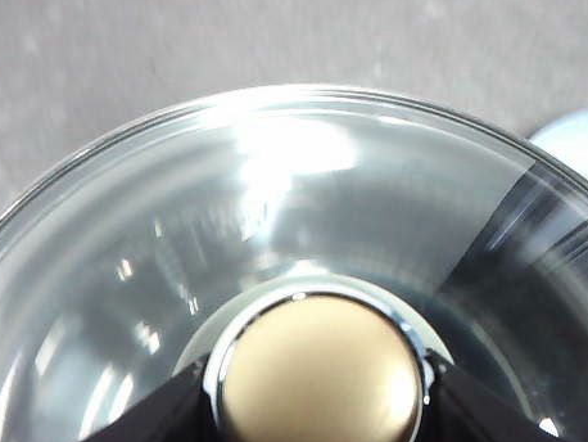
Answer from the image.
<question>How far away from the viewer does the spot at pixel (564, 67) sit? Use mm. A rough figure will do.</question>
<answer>Somewhere near 403mm.</answer>
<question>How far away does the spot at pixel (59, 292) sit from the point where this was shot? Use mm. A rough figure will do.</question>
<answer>176mm or so.</answer>
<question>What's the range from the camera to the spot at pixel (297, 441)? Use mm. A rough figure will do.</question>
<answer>Depth: 102mm.</answer>
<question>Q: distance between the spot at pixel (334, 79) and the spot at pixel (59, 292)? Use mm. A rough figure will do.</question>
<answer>It comes to 272mm.</answer>
